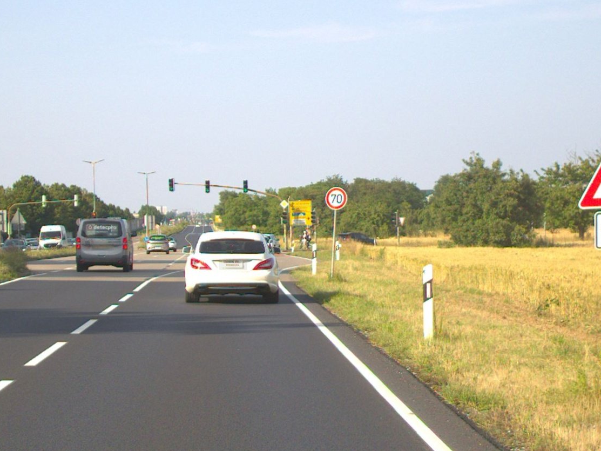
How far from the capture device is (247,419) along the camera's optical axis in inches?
574

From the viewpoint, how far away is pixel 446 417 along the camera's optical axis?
15.4 meters

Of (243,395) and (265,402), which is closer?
(265,402)

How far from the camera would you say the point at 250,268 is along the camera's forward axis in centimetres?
3546

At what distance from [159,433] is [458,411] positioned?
289 centimetres

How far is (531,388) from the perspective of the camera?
59.4ft

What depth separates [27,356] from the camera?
21.2 meters

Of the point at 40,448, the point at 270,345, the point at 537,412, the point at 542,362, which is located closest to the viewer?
the point at 40,448

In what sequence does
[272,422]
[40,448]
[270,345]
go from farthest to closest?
[270,345]
[272,422]
[40,448]

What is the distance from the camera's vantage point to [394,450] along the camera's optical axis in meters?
12.6

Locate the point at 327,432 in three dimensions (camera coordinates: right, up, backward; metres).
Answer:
(0.20, -1.53, -13.76)

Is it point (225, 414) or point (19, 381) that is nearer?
point (225, 414)

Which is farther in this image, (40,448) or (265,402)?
(265,402)

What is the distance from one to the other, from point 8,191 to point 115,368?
3004 centimetres

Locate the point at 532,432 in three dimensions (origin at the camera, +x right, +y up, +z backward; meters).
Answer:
(1.76, -1.57, -14.11)

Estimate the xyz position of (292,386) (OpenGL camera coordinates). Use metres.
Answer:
(-0.08, -1.54, -17.70)

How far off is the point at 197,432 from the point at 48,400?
2.64m

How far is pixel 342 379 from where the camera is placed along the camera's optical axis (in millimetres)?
18312

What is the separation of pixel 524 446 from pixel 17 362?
8372 millimetres

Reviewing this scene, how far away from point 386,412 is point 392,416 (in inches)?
20.7

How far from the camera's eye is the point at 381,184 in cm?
4972

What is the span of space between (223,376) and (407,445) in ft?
18.9

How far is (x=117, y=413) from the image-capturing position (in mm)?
14990
